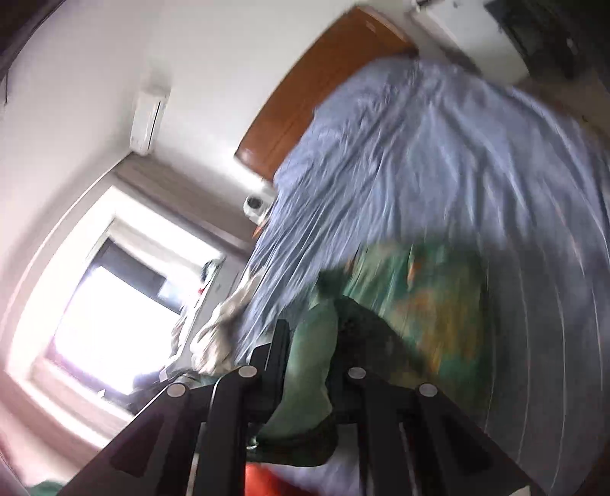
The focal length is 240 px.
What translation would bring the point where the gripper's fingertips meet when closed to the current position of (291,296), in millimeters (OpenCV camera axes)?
(-32, 62, 577)

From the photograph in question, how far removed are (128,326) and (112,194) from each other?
5.504 ft

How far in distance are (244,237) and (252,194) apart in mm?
530

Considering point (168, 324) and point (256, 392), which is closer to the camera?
point (256, 392)

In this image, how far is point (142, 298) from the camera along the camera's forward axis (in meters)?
2.57

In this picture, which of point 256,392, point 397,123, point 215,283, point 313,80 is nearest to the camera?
point 256,392

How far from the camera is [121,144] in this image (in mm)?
1841

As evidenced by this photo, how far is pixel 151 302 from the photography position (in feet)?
8.63

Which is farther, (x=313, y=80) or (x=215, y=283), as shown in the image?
(x=215, y=283)

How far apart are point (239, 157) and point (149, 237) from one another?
168.0 cm

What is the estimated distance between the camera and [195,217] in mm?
2449

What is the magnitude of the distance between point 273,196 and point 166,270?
68.05 inches

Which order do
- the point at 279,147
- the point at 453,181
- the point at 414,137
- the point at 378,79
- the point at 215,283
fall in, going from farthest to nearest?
the point at 215,283 > the point at 279,147 > the point at 378,79 > the point at 414,137 > the point at 453,181

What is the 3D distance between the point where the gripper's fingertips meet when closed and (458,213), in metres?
0.35

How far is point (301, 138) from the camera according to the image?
1.80 m

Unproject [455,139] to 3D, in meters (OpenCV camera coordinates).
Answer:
(0.343, -0.278, 0.387)

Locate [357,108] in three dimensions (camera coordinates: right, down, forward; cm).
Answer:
(34.1, -95.2, 118.0)

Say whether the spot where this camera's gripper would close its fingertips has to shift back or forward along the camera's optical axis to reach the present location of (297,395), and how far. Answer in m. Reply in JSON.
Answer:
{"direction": "back", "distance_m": 0.060}

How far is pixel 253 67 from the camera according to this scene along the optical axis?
143.1cm

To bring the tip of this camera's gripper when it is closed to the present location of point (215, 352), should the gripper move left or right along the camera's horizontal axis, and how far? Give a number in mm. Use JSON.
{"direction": "left", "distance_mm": 348}

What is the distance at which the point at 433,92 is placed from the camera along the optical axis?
59.0cm

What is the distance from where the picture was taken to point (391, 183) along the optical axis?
0.56 metres

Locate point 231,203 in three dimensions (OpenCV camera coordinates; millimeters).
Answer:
(-873, -756, 2756)

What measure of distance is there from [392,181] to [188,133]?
2.38m

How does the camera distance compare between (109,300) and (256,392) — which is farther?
(109,300)

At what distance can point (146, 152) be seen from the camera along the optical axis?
213.4 centimetres

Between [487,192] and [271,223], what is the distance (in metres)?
1.37
